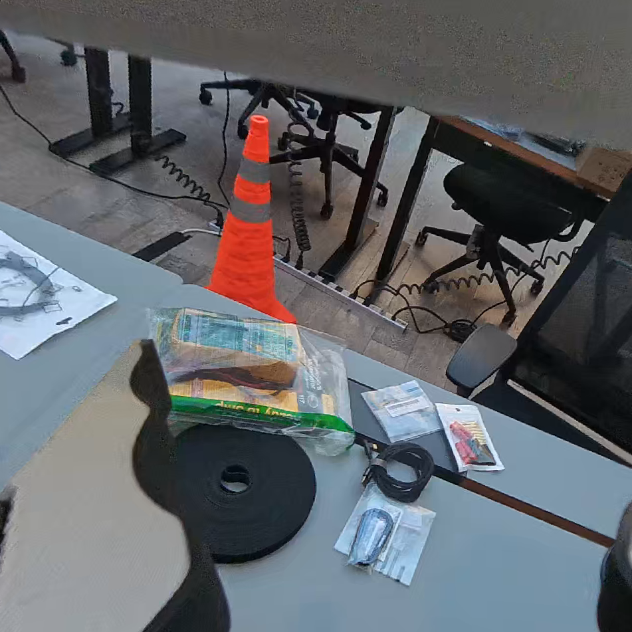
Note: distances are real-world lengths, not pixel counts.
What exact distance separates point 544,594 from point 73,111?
2953 mm

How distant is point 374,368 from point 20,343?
1.585 ft

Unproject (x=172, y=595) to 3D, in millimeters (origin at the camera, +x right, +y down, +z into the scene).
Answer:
(-17, 35, 68)

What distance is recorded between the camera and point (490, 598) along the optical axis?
23.30 inches

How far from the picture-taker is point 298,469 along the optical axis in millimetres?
671

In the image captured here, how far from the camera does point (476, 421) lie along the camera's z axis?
80.8cm

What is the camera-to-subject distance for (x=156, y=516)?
80mm

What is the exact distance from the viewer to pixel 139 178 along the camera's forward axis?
2.57 meters

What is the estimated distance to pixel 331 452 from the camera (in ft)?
2.32

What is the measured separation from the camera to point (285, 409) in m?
0.72

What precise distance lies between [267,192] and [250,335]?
3.411ft

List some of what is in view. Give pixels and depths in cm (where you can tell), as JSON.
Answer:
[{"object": "black tape roll", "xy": [248, 488], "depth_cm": 63.9}, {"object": "orange cone", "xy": [251, 226], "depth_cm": 173.8}, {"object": "grey table", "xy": [468, 627], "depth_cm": 56.4}, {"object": "coiled black cable", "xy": [399, 468]}, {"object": "yellow-green packet", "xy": [248, 371], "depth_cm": 71.6}, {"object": "printed sheet", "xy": [12, 288], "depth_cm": 86.4}]

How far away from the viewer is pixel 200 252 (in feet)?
7.44

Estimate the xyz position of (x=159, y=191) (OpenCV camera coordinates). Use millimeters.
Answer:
(-628, -500, 2537)
